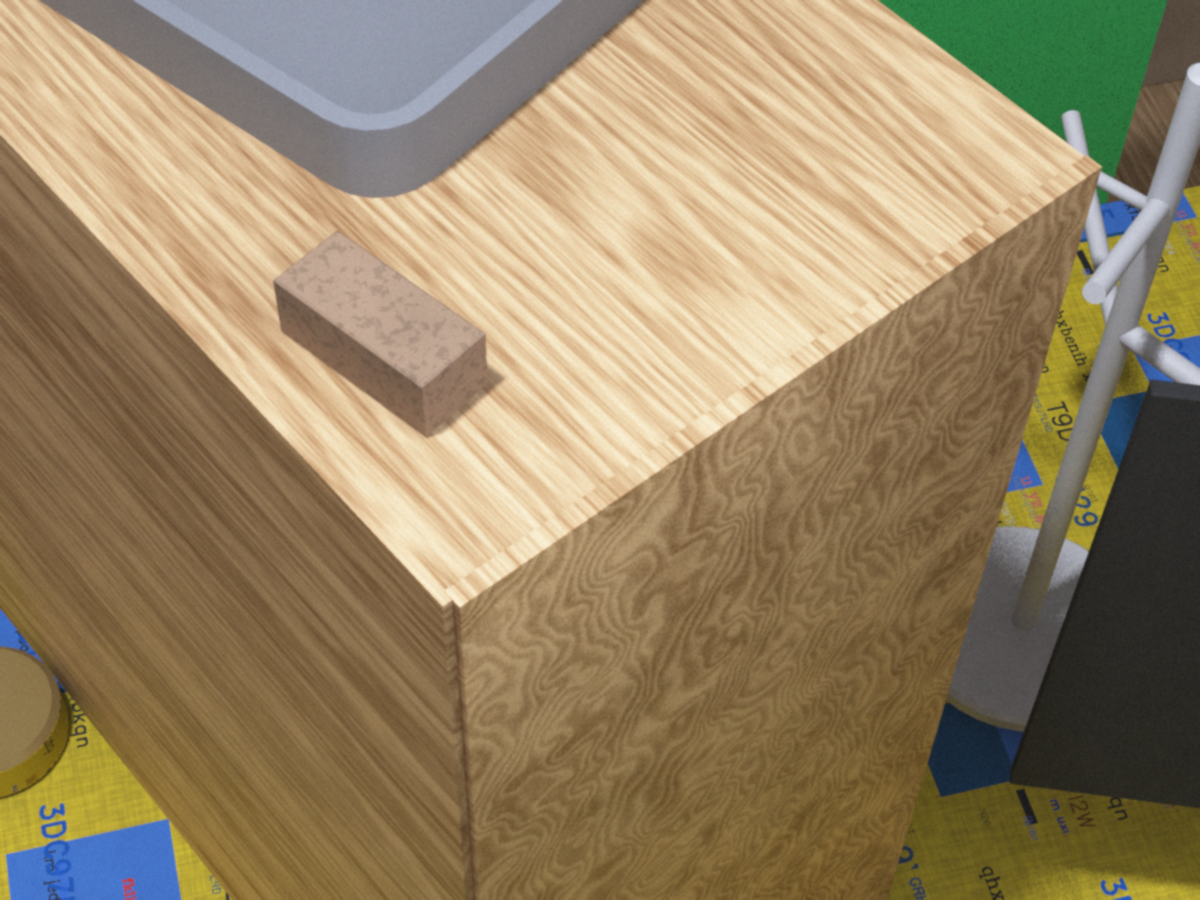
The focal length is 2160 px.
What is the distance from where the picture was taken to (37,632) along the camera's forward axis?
49.04 inches

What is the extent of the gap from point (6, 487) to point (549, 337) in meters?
0.486

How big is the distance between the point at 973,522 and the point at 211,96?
354 millimetres

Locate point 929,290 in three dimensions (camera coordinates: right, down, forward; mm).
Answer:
(107, -52, 702)

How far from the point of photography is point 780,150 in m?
0.734

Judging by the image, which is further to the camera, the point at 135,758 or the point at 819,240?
the point at 135,758

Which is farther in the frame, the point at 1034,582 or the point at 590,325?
the point at 1034,582

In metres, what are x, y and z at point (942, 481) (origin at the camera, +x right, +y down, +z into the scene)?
(0.131, 0.012, 0.826)

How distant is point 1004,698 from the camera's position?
1.270 m

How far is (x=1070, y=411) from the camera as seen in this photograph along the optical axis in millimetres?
1415

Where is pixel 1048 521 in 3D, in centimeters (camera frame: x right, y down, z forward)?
(25.2, 4.0, 121.0)

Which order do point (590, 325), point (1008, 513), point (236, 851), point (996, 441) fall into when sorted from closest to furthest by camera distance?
point (590, 325) < point (996, 441) < point (236, 851) < point (1008, 513)

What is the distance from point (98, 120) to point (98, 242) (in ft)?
0.177

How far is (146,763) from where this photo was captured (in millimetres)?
1187

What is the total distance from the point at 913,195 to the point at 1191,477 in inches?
8.93

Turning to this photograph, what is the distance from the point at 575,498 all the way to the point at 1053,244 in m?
0.211

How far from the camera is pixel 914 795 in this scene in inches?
43.23

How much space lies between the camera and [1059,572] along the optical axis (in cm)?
132.3

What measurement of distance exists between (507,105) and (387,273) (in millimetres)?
103

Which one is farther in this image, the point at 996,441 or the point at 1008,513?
the point at 1008,513

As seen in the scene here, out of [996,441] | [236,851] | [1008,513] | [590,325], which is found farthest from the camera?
[1008,513]

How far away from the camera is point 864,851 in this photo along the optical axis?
1103 mm

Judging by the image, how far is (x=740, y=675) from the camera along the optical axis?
2.675ft
